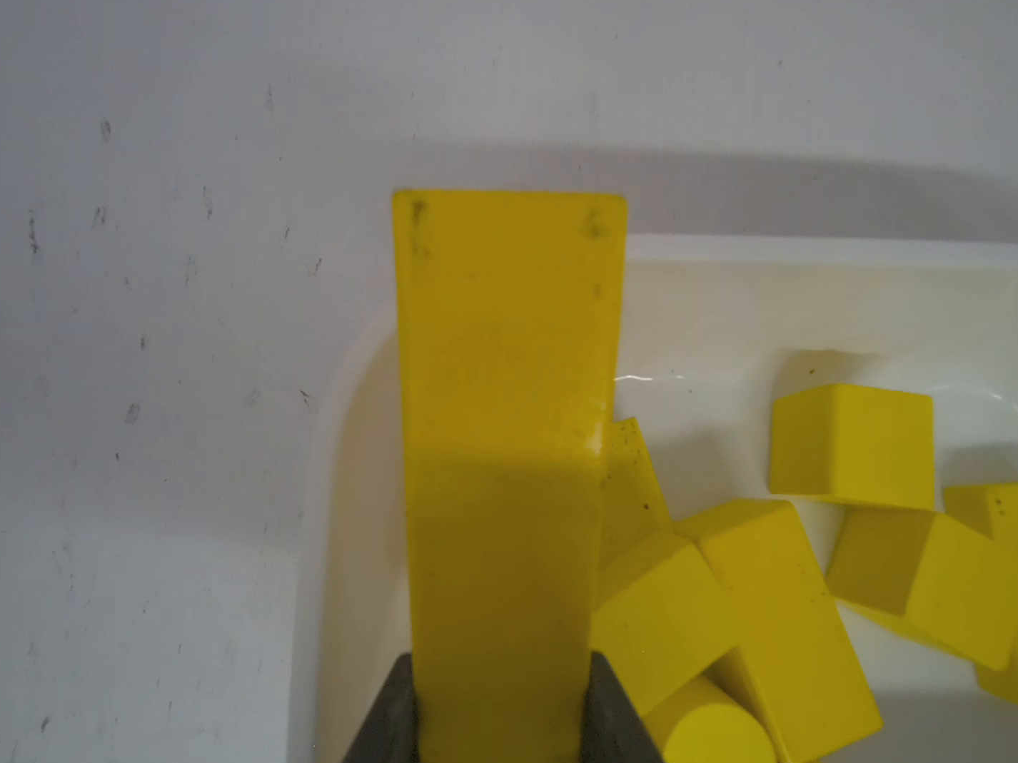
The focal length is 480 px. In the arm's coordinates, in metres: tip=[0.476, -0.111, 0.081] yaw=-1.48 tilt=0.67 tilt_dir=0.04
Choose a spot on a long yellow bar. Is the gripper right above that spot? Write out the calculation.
Long yellow bar: pixel (506, 380)
Spot straight below the gripper: (473, 662)
Error right in the image ≈ 0.003 m
Error up in the image ≈ 0.046 m
Image right, in the arm's axes = (cos(yaw), sin(yaw)) = (cos(-1.48), sin(-1.48)) = (0.091, -0.996)
Image up, in the arm's axes = (-sin(yaw), cos(yaw)) = (0.996, 0.091)
Move = error right · image right + error up · image up = 0.003 · (0.091, -0.996) + 0.046 · (0.996, 0.091) = (0.046, 0.001) m
Goal = tip + move = (0.476, -0.111) + (0.046, 0.001) = (0.522, -0.110) m
Distance to move = √(0.046² + 0.001²) = 0.046 m
Lined up (within 0.02 m)? 0.046 ≥ 0.02, so no
